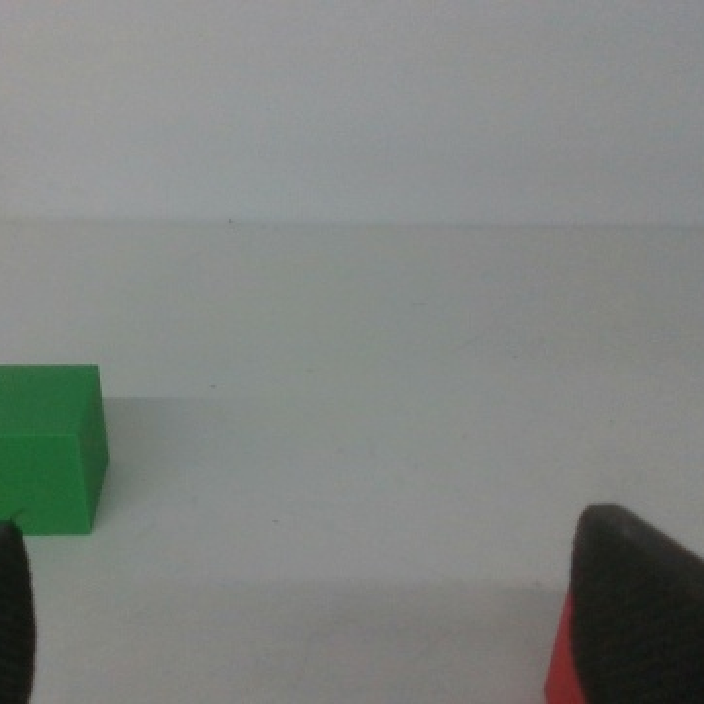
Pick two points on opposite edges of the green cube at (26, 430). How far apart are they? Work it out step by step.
Real size ≈ 7.0 cm
Edge pixels: (26, 366), (26, 534)
Apparent size = 534 − 366 = 168 px
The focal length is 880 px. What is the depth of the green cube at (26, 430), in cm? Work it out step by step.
Depth = focal length × real size / apparent size = 880 × 7.0 / 168 = 36.7 cm
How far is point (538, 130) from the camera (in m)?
0.604
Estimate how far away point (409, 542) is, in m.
0.364
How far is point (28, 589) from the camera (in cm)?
11.6
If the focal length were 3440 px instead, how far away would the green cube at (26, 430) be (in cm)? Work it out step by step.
Depth = focal length × real size / apparent size = 3440 × 7.0 / 168 = 143.3 cm
